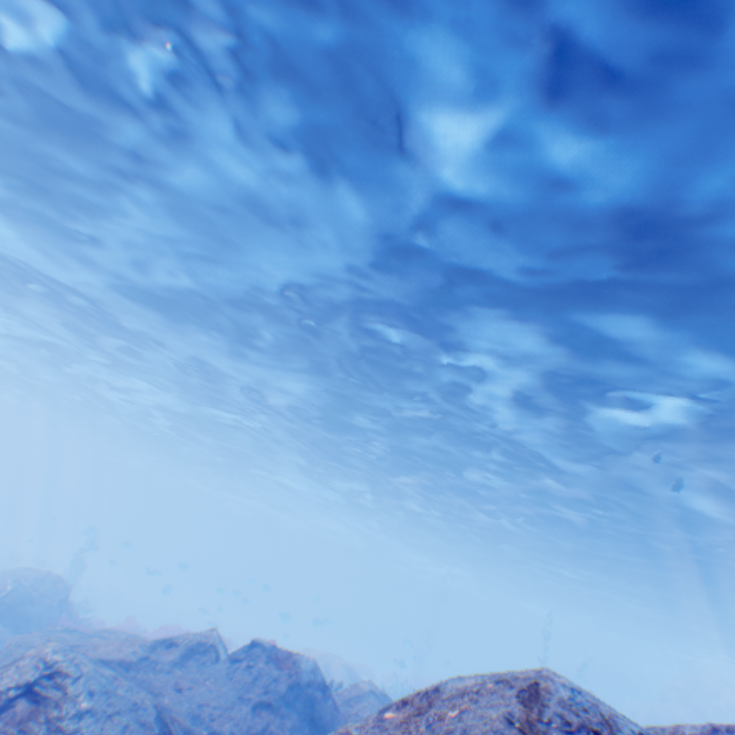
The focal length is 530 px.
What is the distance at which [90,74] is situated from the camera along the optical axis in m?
11.4

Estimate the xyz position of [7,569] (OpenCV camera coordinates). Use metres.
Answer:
(-14.18, 8.11, 21.66)

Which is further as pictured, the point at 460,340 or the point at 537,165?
the point at 460,340

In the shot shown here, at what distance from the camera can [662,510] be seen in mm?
19596

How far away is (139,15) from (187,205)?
476 cm

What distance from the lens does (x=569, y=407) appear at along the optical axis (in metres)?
15.4

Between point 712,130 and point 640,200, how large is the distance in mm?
1489

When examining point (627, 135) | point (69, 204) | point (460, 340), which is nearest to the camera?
point (627, 135)

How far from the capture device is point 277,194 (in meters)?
12.3

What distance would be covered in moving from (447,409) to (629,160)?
11.7 m

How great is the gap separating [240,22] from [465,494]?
23399 mm

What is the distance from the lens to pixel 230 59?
9697mm

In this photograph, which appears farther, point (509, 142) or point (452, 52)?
point (509, 142)

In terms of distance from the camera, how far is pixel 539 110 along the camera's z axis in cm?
815

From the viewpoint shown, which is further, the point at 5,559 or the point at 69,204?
the point at 5,559

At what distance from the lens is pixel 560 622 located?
63808 millimetres

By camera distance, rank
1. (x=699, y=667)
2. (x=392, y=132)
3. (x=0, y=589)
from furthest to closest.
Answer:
1. (x=699, y=667)
2. (x=0, y=589)
3. (x=392, y=132)

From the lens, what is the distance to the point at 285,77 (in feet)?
31.3

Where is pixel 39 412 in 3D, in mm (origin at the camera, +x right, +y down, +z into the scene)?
(-35044, 5225, 60160)

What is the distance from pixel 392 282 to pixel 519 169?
4871 millimetres

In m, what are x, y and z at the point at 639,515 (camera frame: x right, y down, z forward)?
(11.40, 6.25, 21.00)

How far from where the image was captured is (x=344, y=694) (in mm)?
11302

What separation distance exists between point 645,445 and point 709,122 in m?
10.9
